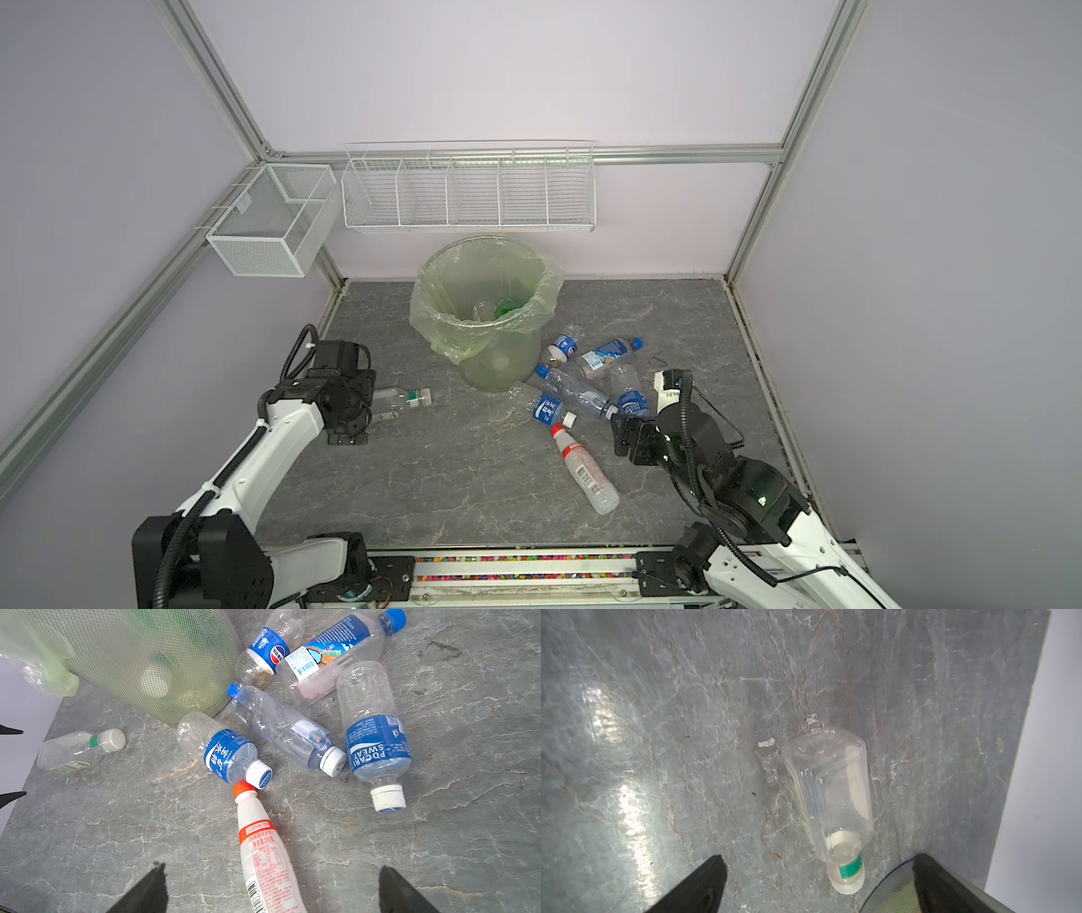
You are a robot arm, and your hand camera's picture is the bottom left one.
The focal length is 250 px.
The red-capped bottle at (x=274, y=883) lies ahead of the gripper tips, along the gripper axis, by 4.0in.
